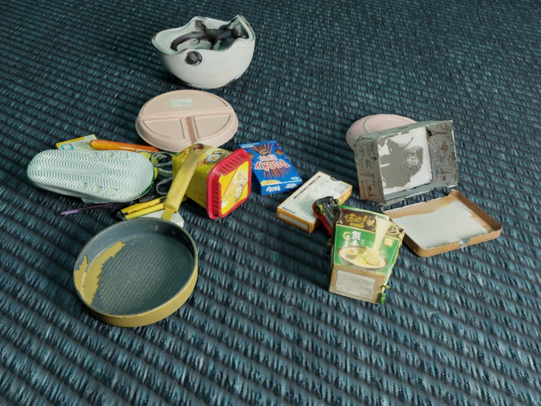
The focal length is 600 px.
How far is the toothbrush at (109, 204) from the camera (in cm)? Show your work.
Edge pixels: (57, 213), (158, 196)
True span parallel to the image plane ≈ 19.4 cm
Apparent span = √((158 - 57)² + (213 - 196)²) = 102 px
Distance from the camera = focal length · true span / apparent span = 600 · 19.4 / 102 = 114.1 cm
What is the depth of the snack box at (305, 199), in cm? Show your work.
Edge pixels: (291, 224), (339, 180)
True span parallel to the image plane ≈ 12.4 cm
Apparent span = √((339 - 291)² + (224 - 180)²) = 65 px
Distance from the camera = focal length · true span / apparent span = 600 · 12.4 / 65 = 114.5 cm
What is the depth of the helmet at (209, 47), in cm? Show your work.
Edge pixels: (151, 41), (255, 41)
True span parallel to the image plane ≈ 26.7 cm
Apparent span = 255 - 151 = 104 px
Distance from the camera = focal length · true span / apparent span = 600 · 26.7 / 104 = 154.0 cm
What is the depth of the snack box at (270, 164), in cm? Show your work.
Edge pixels: (261, 141), (283, 192)
True span parallel to the image plane ≈ 11.3 cm
Apparent span = √((283 - 261)² + (192 - 141)²) = 56 px
Distance from the camera = focal length · true span / apparent span = 600 · 11.3 / 56 = 121.1 cm
